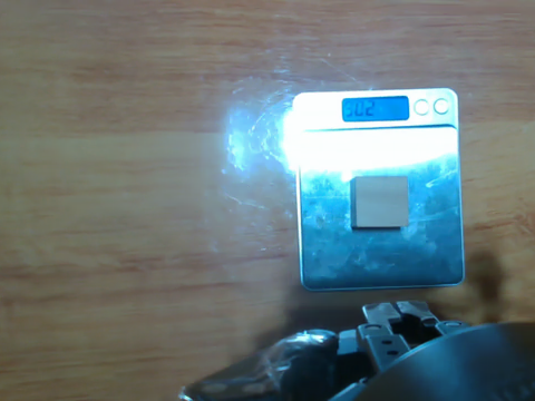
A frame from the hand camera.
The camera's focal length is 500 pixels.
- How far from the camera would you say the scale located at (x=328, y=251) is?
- It's 319 millimeters away.
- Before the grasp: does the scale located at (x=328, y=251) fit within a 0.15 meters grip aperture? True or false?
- True
